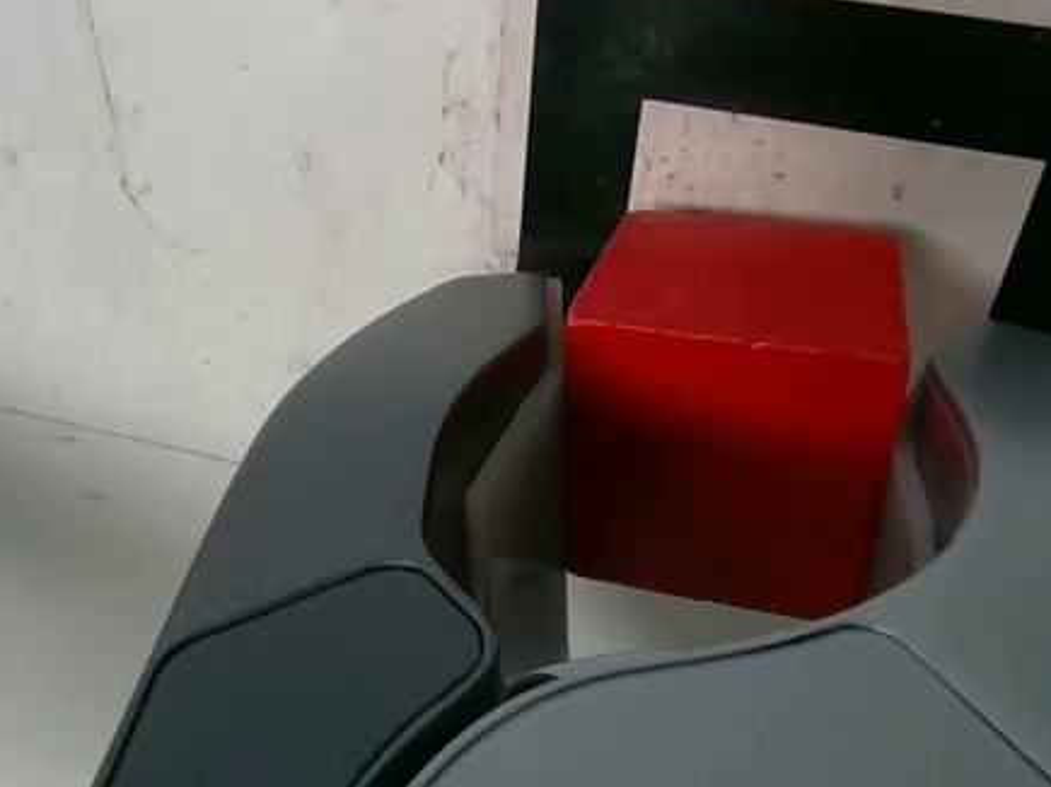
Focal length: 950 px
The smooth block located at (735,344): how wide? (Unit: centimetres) 3.8
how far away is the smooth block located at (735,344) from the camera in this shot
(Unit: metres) 0.107
